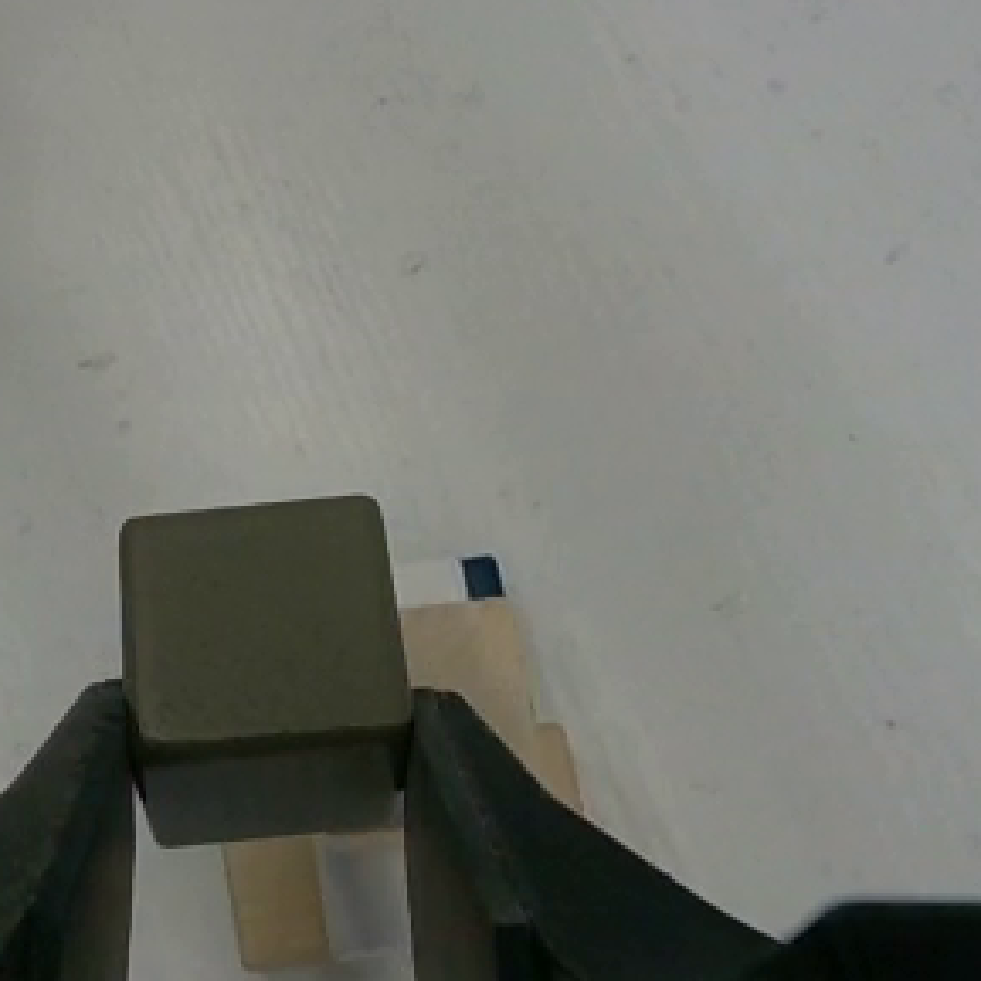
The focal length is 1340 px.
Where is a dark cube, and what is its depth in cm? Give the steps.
Position in the image: (263, 626)
Edges: (248, 508), (281, 836)
Size in the image = √((281 − 248)² + (836 − 508)²) = 330 px
True size ≈ 3.5 cm
Distance from the camera = focal length × true size / size in the image = 1340 × 3.5 / 330 = 14.2 cm
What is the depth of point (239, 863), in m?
0.21
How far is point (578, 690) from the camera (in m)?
0.23
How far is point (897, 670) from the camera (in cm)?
23.3
